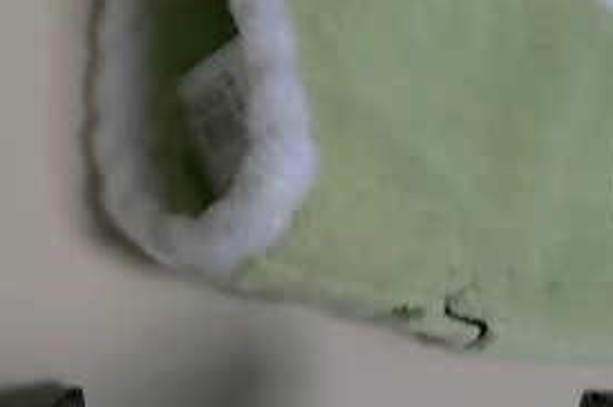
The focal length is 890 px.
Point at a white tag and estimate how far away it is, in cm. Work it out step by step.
Position in the image: (211, 92)
Endpoints: (210, 57), (214, 189)
Apparent span = √((214 − 210)² + (189 − 57)²) = 132 px
Real span ≈ 2.0 cm
Depth = focal length × real span / apparent span = 890 × 2.0 / 132 = 13.5 cm
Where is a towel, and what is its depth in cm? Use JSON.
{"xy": [370, 88], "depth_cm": 16.6}
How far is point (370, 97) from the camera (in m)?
0.17
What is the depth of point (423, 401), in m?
0.21
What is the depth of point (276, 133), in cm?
12.1
